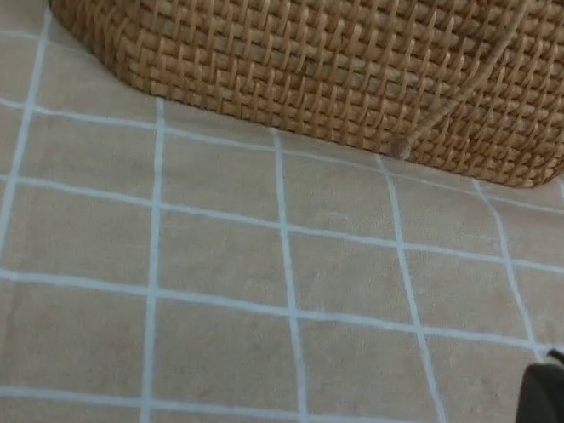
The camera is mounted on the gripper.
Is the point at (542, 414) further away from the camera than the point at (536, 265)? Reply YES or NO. NO
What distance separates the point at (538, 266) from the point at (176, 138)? approx. 16.0 cm
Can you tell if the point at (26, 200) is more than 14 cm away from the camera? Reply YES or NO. YES
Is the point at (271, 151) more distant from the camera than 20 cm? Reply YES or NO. YES
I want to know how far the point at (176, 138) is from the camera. approx. 30.2 cm
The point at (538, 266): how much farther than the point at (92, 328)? approx. 9.5 cm
